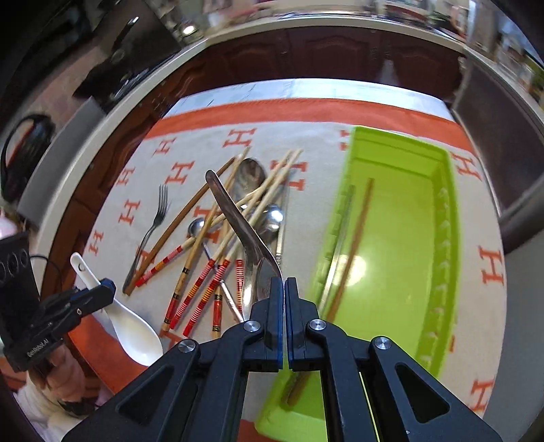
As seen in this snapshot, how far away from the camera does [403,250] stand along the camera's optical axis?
7.04 inches

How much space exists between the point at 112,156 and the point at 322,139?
0.545 meters

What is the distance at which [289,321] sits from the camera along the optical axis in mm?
85

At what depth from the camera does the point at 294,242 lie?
20.7 centimetres

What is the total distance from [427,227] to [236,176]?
0.221 meters

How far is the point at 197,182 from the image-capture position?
0.273m

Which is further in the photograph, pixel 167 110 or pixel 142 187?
pixel 167 110

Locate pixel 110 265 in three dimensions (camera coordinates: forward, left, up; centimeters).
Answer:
(24.7, 27.1, -5.0)

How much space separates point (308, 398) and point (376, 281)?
124mm

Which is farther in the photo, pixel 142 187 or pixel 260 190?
pixel 142 187

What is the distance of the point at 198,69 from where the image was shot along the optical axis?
61.4 centimetres

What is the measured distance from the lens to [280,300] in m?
0.099

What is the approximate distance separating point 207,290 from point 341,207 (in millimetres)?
151

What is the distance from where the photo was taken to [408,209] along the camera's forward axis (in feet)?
0.638

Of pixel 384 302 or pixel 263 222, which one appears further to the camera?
pixel 263 222

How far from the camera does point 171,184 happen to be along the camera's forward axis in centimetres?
28.5

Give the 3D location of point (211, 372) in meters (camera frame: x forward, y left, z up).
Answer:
(0.054, 0.022, -0.044)
